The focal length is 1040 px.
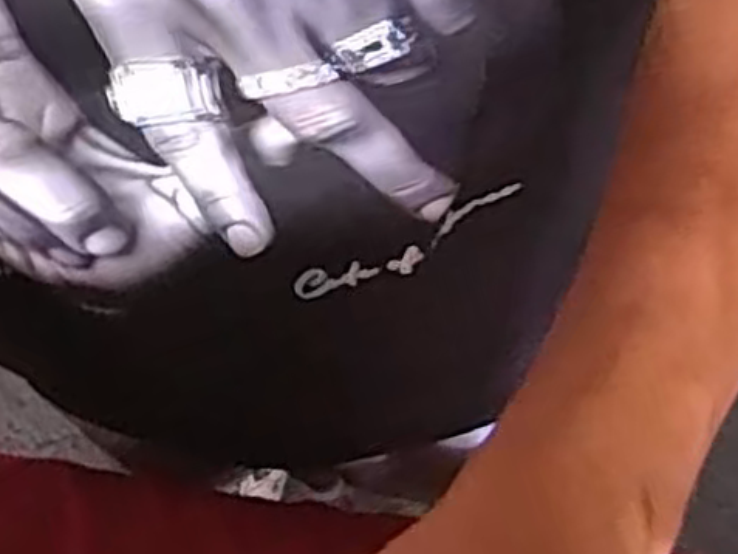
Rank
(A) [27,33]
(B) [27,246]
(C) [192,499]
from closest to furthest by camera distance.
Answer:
(A) [27,33] → (B) [27,246] → (C) [192,499]

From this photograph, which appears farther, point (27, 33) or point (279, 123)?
point (279, 123)

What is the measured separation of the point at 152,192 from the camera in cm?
28.3

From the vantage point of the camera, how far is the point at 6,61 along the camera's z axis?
0.237m

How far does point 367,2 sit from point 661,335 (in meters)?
0.092

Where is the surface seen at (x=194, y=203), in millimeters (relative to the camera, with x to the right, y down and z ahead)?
(-48, -20, 291)

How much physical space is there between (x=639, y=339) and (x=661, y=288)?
0.038 ft

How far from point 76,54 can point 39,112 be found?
1.9cm

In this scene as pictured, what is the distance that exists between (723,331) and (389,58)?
0.095 meters

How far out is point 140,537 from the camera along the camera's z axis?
1.760ft

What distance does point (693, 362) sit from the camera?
0.725 ft

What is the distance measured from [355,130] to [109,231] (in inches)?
3.00

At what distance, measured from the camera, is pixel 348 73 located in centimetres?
24.2

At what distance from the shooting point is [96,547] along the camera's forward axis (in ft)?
1.750

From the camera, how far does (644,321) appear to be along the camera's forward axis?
0.215 m

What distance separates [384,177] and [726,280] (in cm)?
9.8

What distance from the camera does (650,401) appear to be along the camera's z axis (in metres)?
0.218

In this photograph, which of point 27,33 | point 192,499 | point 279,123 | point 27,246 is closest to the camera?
point 27,33

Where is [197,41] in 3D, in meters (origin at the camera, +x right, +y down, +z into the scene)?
(-0.038, -0.051, 0.236)

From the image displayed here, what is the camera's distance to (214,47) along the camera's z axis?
0.778 ft

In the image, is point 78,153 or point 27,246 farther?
point 27,246

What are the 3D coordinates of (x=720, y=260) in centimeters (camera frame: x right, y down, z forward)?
(7.5, -0.3, 22.1)

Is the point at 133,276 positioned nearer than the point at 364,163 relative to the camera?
No
